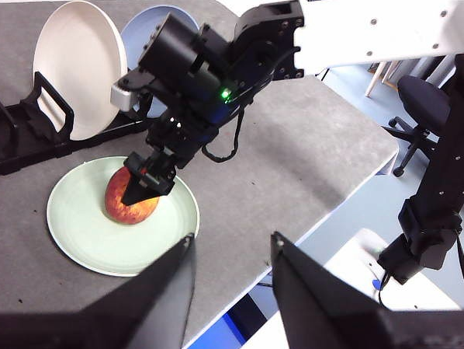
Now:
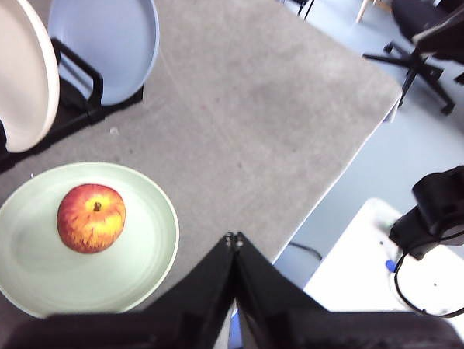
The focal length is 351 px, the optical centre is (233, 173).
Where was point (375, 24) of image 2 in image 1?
[382, 100]
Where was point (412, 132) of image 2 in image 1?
hidden
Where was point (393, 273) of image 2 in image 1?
[378, 291]
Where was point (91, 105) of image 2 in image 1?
[138, 117]
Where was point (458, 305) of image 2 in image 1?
hidden
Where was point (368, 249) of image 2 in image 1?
[358, 268]
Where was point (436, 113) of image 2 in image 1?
hidden
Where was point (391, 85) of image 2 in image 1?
[389, 141]
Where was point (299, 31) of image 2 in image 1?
[313, 87]
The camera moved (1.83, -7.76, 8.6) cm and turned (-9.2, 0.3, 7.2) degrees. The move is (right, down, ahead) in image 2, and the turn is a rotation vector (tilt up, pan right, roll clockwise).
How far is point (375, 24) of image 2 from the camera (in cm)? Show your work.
Match in image 1: (382, 100)
Lens distortion: small
Without the rotation = (382, 100) rotated by (9.2, -0.3, -7.2) degrees = (373, 20)
Parallax in y = 20 - 24 = -4 px, too small to triangulate
Estimated depth ≈ 283.4 cm
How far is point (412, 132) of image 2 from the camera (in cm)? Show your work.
Match in image 1: hidden, so can't triangulate
Estimated depth ≈ 206.6 cm
